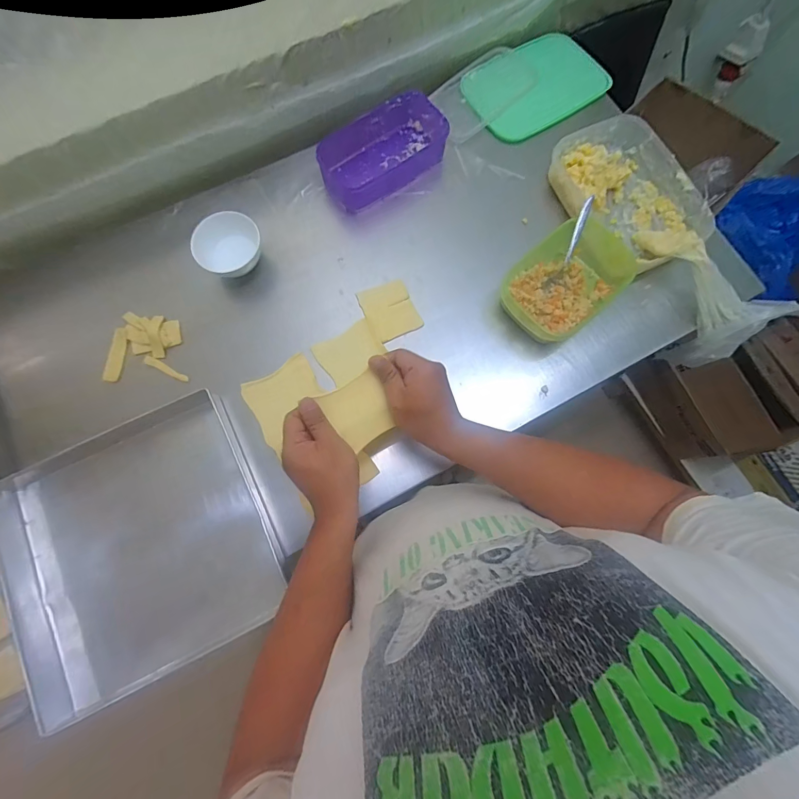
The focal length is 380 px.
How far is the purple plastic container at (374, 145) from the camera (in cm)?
63.8
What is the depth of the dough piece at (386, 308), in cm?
59.7
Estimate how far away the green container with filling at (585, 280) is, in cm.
58.4
